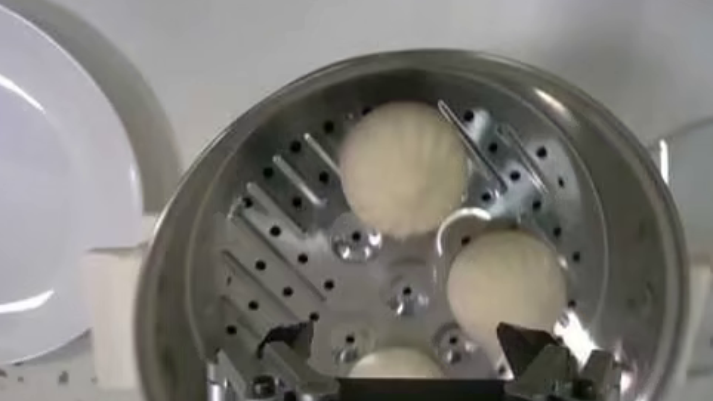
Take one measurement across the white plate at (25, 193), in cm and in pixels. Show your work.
True span ~ 29.7 cm
Opposite edges: (23, 21), (23, 358)
Span in pixels = 358 - 21 = 337 px
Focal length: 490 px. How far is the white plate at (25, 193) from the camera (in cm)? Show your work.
Depth = focal length * true span / span in pixels = 490 * 29.7 / 337 = 43.2 cm
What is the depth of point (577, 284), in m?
0.341
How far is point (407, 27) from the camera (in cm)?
41.9
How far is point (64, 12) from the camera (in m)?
0.383
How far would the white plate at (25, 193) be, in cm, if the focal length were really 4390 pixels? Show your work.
Depth = focal length * true span / span in pixels = 4390 * 29.7 / 337 = 386.9 cm
